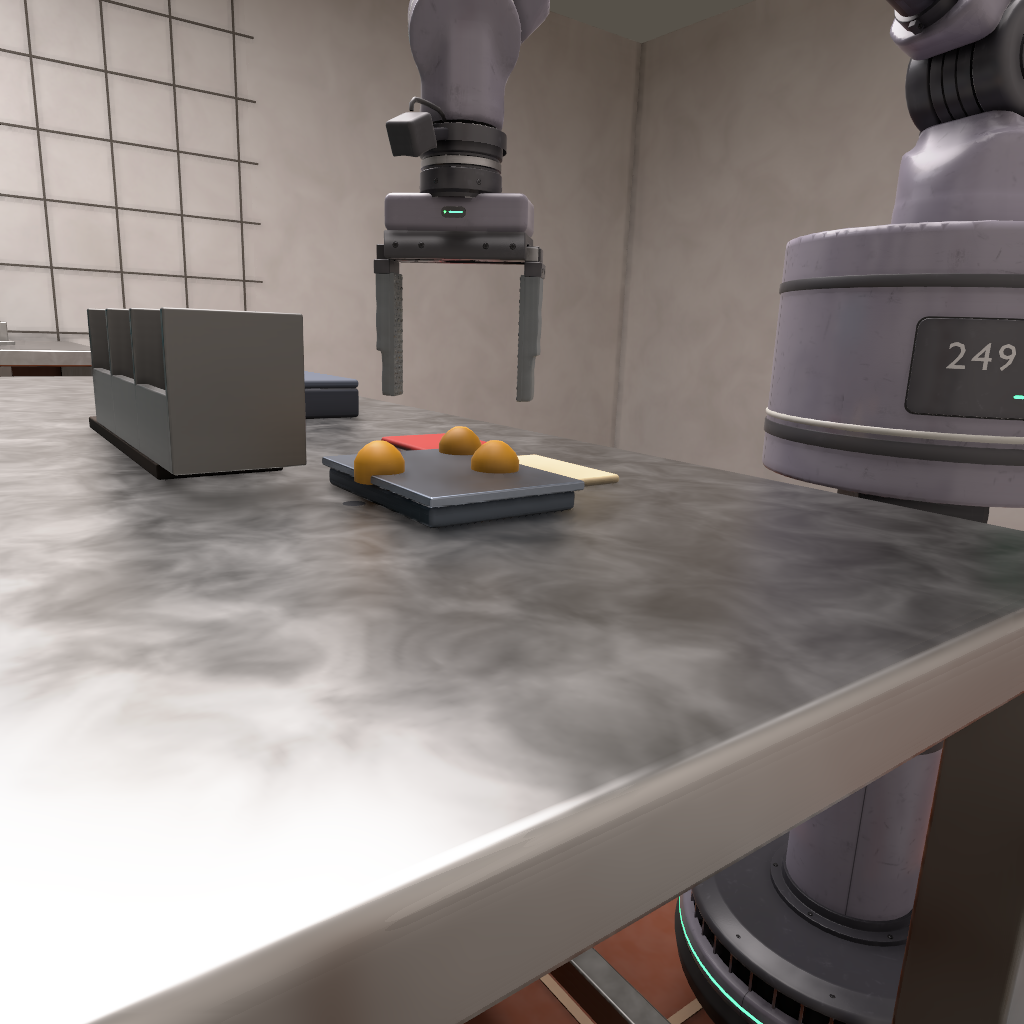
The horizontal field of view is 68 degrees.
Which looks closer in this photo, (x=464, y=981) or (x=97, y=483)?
(x=464, y=981)

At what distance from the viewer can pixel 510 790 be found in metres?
0.208

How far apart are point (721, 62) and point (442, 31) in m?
5.184

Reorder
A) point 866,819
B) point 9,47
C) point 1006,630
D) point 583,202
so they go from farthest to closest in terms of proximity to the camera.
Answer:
point 583,202
point 9,47
point 866,819
point 1006,630

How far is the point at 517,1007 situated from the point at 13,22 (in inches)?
166.66

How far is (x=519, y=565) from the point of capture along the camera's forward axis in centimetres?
40.9

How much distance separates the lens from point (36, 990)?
0.141 meters

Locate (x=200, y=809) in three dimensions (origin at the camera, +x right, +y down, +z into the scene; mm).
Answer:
(-80, 76, 195)

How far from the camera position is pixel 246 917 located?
0.160m

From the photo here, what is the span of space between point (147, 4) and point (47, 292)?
4.741ft

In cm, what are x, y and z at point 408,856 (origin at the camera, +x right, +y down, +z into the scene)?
(-2.5, 8.2, 18.1)

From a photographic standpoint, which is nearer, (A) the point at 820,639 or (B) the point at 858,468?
(A) the point at 820,639

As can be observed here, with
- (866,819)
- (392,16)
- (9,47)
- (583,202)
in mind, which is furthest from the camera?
(583,202)

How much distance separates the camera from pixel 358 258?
4466 mm

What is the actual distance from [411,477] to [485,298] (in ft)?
15.491

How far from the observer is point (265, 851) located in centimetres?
18.0

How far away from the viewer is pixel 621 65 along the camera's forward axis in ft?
17.370

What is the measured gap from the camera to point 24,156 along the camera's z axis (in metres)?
3.445

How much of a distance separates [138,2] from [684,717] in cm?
452.3

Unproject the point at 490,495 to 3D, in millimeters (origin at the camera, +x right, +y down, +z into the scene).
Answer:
(-14, -11, 489)

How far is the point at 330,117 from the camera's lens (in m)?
4.205

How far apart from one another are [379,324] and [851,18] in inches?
188.44
